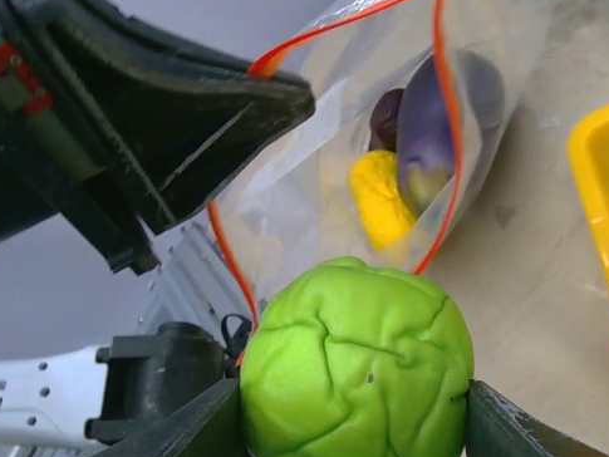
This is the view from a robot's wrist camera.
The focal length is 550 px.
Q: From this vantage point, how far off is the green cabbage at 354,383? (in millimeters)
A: 114 mm
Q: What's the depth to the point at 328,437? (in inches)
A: 4.5 in
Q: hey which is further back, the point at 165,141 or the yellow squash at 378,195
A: the yellow squash at 378,195
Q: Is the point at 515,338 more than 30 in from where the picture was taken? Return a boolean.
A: false
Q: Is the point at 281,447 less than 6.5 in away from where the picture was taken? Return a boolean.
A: true
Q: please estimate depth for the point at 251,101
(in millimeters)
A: 216 mm
